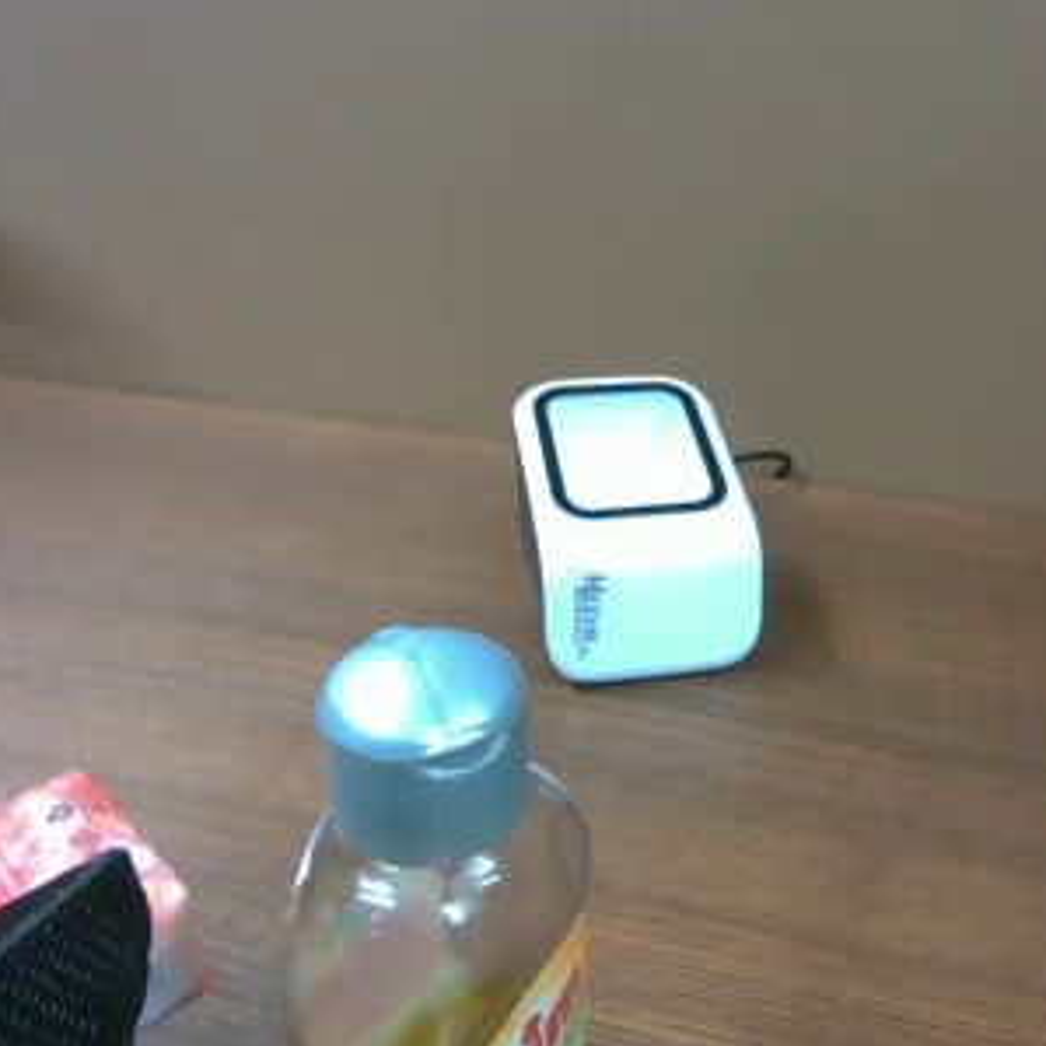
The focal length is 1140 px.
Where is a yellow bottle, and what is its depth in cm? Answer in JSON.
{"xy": [439, 998], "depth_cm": 17.6}
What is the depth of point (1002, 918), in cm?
35.1
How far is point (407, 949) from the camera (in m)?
0.174
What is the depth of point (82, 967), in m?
0.084
